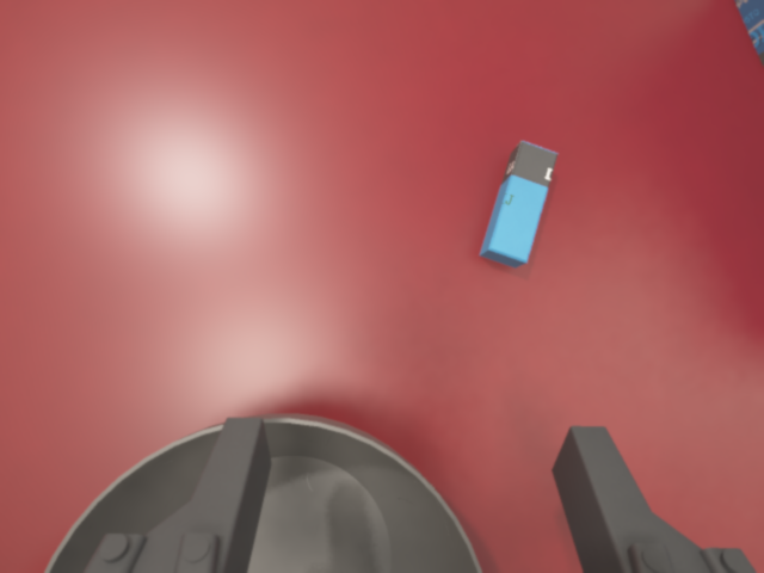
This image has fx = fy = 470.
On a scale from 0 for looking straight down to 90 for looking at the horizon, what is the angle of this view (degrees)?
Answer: 9
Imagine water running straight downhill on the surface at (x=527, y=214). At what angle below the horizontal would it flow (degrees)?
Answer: 0
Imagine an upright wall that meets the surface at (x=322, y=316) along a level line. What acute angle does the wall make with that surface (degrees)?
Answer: 90
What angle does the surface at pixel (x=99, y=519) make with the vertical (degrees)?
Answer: 5
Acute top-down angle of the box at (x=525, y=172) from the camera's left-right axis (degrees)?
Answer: 72
